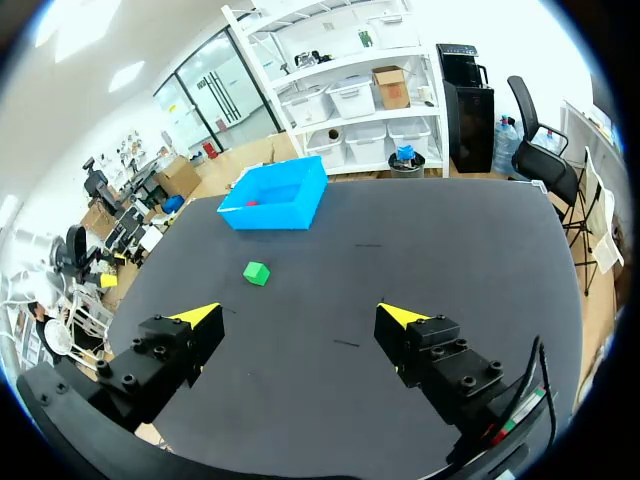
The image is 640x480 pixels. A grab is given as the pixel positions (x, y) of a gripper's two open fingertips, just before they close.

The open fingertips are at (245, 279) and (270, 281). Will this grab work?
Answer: Yes

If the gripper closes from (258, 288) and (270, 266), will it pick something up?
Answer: Yes

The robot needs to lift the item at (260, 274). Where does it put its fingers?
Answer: [[253, 291], [270, 262]]

